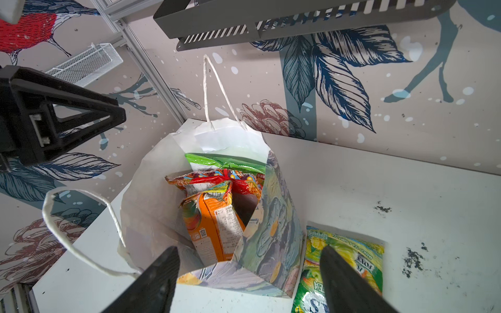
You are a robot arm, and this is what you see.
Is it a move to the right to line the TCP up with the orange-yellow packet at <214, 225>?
No
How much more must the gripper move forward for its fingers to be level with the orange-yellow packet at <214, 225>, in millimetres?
Close to 132 millimetres.
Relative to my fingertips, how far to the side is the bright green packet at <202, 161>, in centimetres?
Looks like 8.3 centimetres to the left.
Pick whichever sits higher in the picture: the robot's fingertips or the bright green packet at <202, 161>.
The bright green packet at <202, 161> is higher in the picture.
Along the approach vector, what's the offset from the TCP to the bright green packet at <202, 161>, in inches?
The bright green packet at <202, 161>: 8.1 inches.
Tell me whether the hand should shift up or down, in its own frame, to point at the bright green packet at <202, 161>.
Move the gripper down.
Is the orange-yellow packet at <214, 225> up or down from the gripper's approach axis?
You'd move down.
